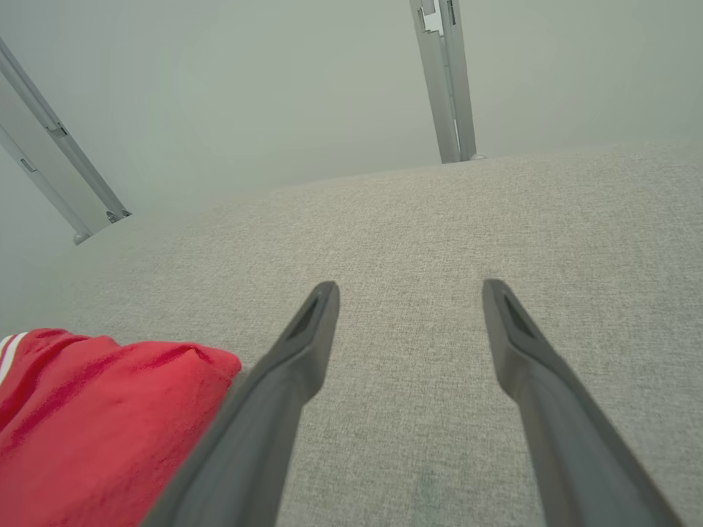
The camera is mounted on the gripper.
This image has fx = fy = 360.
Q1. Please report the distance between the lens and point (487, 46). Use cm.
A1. 51 cm

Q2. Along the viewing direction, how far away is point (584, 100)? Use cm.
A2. 51 cm

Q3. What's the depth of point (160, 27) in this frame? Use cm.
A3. 67 cm

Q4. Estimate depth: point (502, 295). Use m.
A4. 0.10 m

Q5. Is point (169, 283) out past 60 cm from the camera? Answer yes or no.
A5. no

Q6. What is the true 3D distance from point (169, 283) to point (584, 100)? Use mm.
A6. 611 mm

